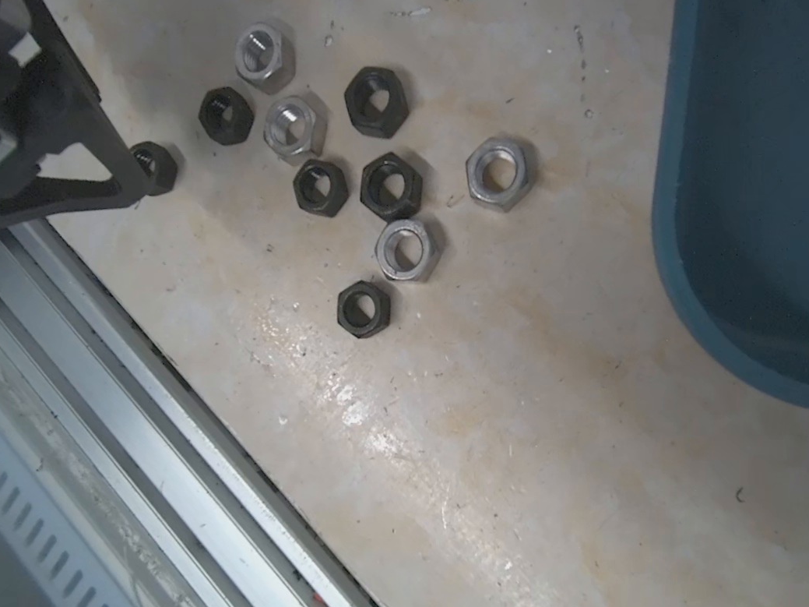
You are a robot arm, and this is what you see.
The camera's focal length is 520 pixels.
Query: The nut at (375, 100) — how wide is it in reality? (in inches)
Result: approx. 1.0 in
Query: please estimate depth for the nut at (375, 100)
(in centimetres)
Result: approx. 22.9 cm
